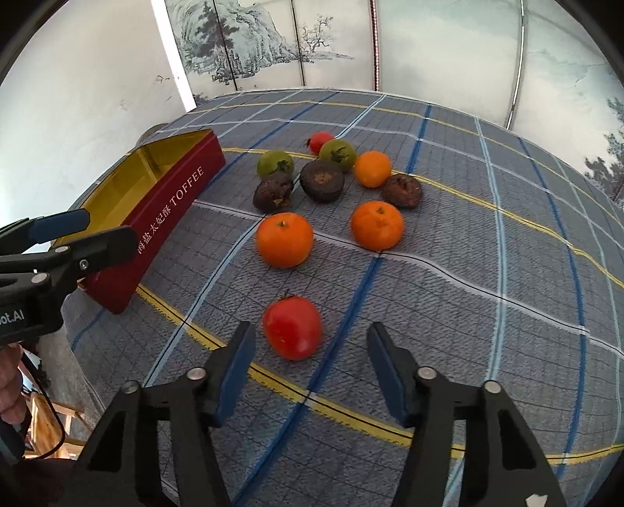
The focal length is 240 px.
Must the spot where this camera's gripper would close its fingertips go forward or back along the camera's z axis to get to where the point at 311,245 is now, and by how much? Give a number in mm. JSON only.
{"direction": "forward", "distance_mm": 28}

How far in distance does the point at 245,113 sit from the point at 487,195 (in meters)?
0.45

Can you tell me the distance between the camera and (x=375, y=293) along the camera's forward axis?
0.488 feet

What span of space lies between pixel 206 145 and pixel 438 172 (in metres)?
0.26

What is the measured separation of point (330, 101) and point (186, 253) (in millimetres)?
397

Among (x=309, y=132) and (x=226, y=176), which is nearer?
(x=226, y=176)

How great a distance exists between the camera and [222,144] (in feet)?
1.05

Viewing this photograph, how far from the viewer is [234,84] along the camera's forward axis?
111.8cm

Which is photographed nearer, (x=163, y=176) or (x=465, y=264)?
(x=465, y=264)

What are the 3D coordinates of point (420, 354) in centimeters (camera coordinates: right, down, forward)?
(6.5, 5.2, 12.3)

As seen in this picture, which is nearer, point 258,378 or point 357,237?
point 258,378

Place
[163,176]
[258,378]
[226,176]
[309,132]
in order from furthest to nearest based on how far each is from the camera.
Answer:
[309,132] > [226,176] > [163,176] > [258,378]

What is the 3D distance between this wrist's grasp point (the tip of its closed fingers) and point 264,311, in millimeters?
38

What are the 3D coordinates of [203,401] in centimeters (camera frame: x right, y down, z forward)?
(-3.4, 4.4, 6.2)

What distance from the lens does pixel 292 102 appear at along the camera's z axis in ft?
1.35

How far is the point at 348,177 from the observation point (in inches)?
8.88

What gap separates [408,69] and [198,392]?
928 mm

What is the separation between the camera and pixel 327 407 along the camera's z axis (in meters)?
0.11

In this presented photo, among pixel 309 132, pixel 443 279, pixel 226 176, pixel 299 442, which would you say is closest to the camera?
pixel 299 442

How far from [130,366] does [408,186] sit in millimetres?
266

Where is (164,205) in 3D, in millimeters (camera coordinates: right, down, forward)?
(-141, -58, 197)

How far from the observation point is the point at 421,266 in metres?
0.16

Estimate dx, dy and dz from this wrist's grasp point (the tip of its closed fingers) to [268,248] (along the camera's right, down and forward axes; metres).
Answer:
(-0.028, -0.047, 0.023)

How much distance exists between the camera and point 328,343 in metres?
0.13

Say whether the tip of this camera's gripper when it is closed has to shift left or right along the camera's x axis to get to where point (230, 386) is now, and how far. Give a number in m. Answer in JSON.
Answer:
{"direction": "left", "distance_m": 0.029}

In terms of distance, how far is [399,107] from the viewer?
1.171 feet

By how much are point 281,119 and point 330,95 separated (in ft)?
0.57
